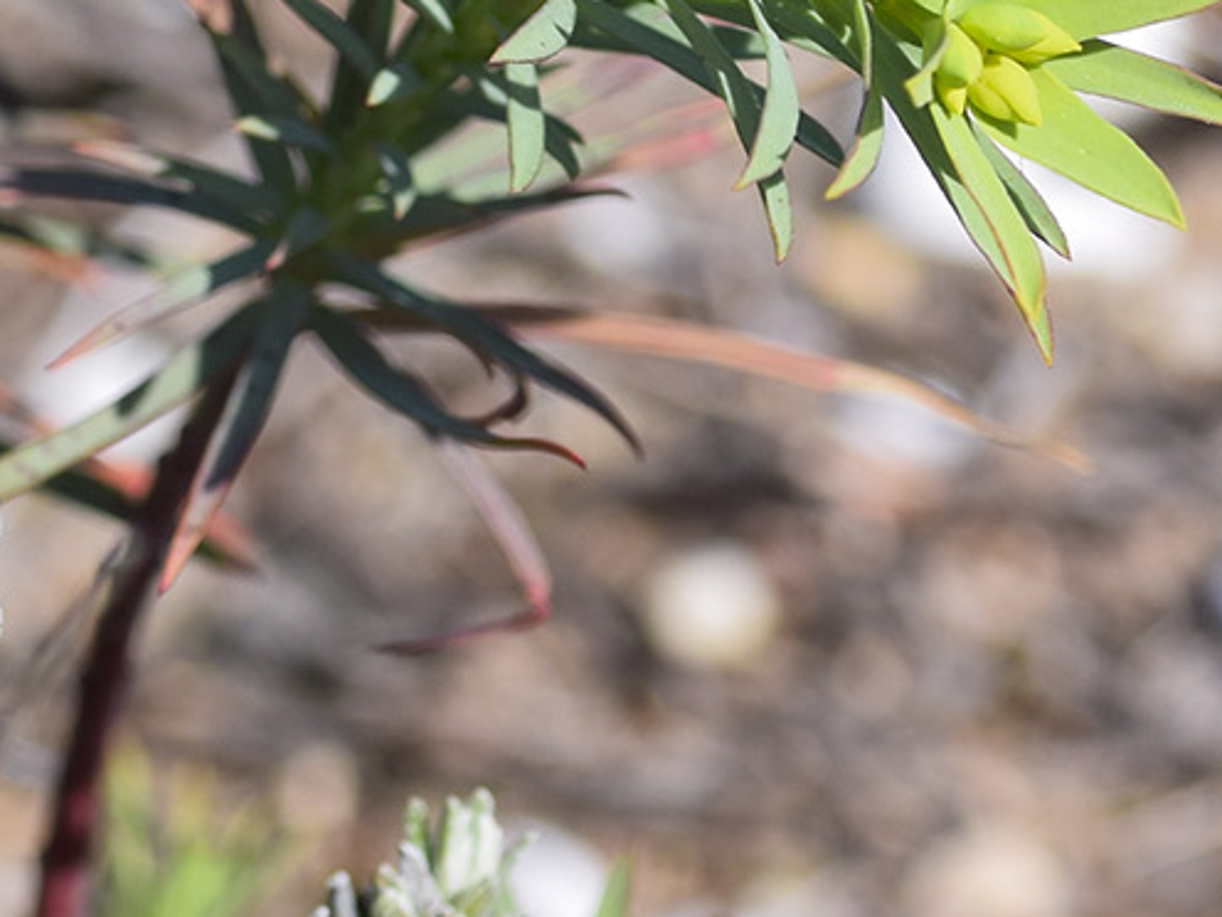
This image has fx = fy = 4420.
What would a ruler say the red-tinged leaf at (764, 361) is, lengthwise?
32 mm
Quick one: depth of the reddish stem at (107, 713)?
256 mm
